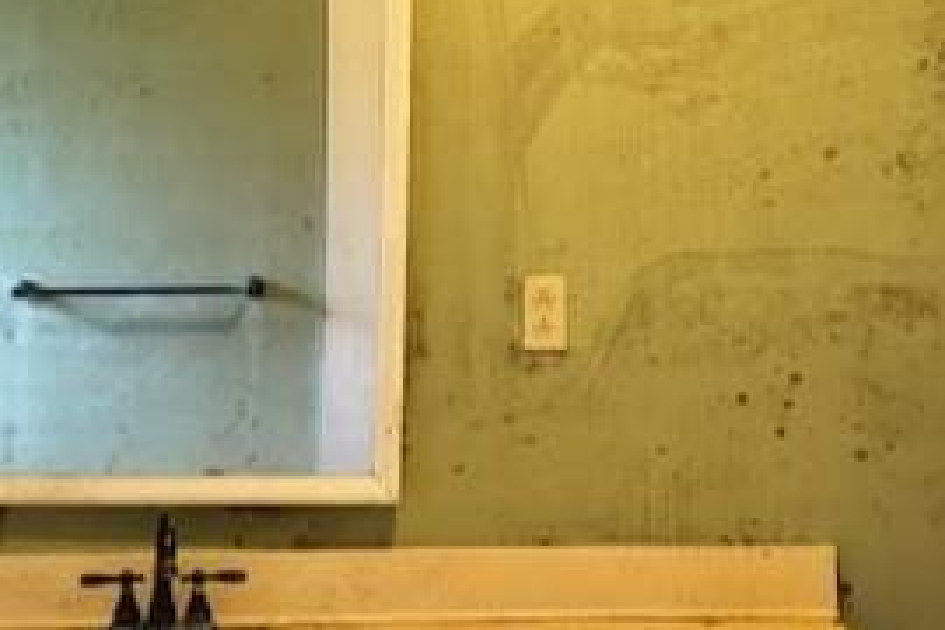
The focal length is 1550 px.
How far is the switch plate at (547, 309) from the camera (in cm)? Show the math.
Opposite edges: (544, 273), (544, 355)
Physical span: about 11.5 cm
Span in the image = 355 - 273 = 82 px
Depth = focal length * physical span / span in the image = 1550 * 11.5 / 82 = 217.4 cm
